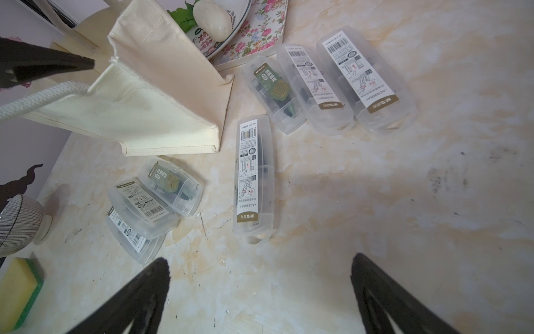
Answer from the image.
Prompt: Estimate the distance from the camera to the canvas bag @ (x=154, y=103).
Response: 204 mm.

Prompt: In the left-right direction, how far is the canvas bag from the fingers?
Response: Left: 117 mm.

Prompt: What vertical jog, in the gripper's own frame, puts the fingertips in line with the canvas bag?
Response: Up: 49 mm.

